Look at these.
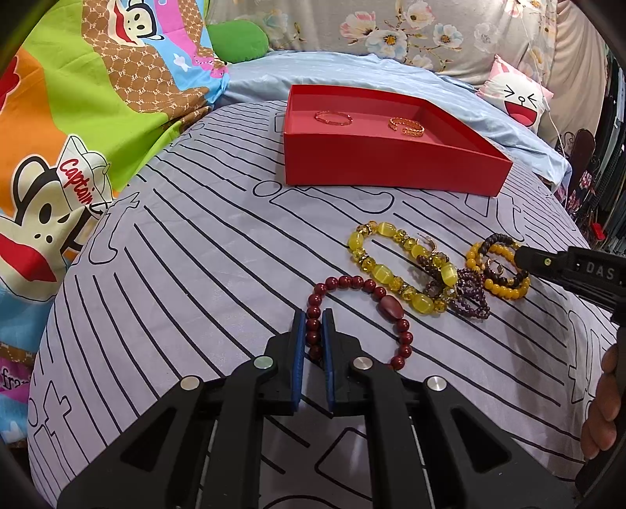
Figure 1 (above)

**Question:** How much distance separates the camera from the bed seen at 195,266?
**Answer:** ~14.6 cm

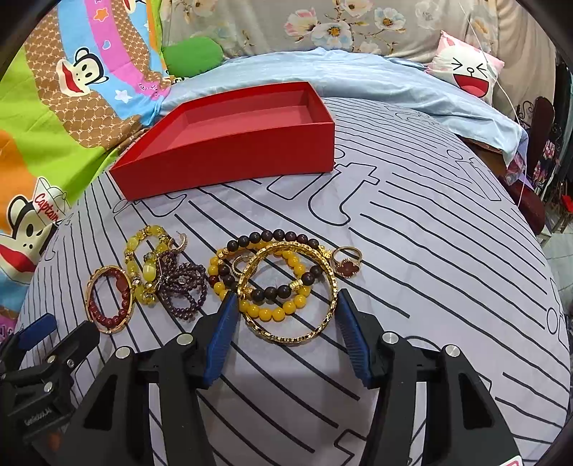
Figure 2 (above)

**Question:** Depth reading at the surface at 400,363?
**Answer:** ~5.9 cm

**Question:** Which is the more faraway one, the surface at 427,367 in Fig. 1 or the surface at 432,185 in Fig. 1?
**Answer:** the surface at 432,185 in Fig. 1

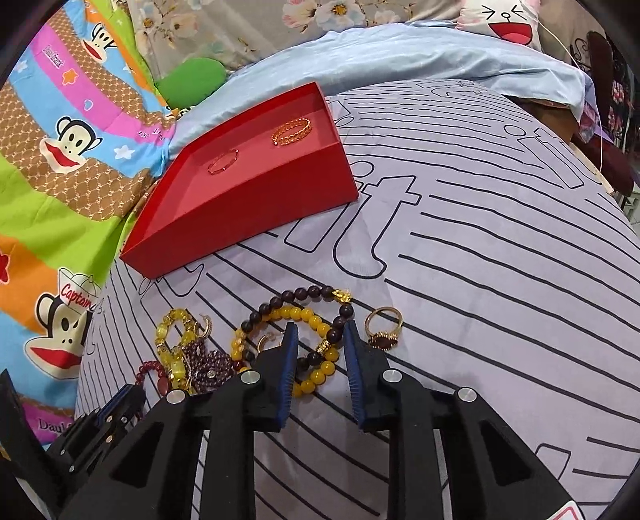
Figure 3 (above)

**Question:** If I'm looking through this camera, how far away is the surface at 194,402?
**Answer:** ~6.3 cm

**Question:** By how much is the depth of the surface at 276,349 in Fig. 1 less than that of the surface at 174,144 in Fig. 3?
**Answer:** 38.8 cm

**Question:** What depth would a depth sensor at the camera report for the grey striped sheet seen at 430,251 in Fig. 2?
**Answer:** ~13.8 cm

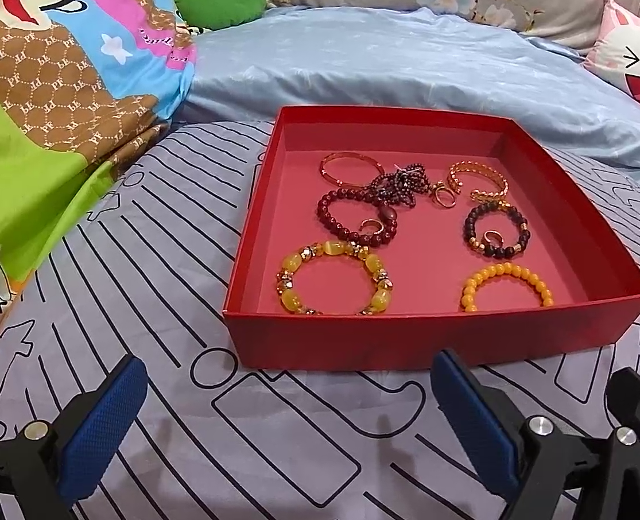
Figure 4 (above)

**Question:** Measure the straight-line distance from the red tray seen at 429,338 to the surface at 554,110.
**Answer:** ~49.4 cm

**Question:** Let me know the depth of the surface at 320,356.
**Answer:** ~16.1 cm

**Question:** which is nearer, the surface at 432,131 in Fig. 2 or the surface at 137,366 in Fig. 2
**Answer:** the surface at 137,366 in Fig. 2

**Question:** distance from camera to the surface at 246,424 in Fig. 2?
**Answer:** ~8.4 cm

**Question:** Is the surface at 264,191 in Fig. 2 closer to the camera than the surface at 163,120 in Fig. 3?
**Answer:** yes

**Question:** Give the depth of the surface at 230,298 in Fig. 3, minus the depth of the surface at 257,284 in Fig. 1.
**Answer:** 3.5 cm

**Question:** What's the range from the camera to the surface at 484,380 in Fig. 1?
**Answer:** ~10.1 cm

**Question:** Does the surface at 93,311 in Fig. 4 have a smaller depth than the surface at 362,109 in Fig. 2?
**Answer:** yes

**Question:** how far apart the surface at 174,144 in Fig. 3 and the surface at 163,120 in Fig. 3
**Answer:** ~26.7 cm

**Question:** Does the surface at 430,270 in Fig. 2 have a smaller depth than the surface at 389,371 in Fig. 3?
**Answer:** no

